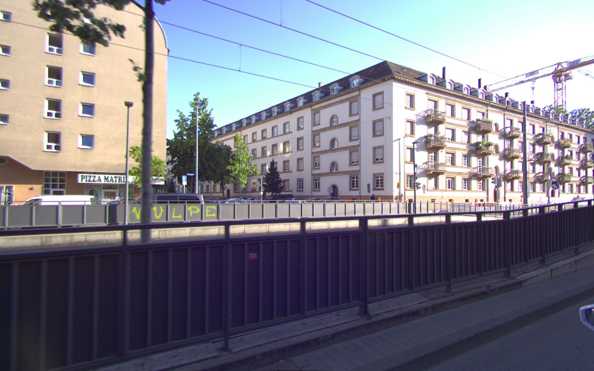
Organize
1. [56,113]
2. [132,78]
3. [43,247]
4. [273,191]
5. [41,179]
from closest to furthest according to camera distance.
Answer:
[132,78], [43,247], [41,179], [56,113], [273,191]

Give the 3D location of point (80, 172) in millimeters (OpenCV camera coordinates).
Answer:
(-19537, -1348, 27213)

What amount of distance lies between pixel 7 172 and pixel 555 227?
35547 millimetres

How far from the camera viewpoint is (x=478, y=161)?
4498cm

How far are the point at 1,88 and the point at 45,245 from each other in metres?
25.1

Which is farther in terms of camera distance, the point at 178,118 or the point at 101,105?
the point at 178,118

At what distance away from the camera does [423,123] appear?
1516 inches

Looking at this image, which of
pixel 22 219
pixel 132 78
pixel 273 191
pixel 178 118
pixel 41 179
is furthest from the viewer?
pixel 273 191

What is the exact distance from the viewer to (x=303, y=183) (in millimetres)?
47551

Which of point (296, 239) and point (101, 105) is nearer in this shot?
point (296, 239)

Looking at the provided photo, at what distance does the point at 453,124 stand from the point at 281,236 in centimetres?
3875

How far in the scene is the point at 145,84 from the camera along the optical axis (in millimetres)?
2707

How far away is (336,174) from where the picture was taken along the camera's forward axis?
138 feet

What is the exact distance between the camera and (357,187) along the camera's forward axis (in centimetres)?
3928

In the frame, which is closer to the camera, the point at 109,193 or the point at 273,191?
the point at 109,193

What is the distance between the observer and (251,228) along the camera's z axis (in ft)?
39.0

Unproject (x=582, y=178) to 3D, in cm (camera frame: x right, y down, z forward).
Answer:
(5767, -180, 6205)

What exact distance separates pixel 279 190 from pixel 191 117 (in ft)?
65.3

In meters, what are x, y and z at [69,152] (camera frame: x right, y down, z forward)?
(-20.14, -3.00, 26.69)

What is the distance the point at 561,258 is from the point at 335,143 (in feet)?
124

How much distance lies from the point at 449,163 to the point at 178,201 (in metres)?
38.0

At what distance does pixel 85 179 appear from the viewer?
27.4 m

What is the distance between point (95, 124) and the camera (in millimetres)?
27716
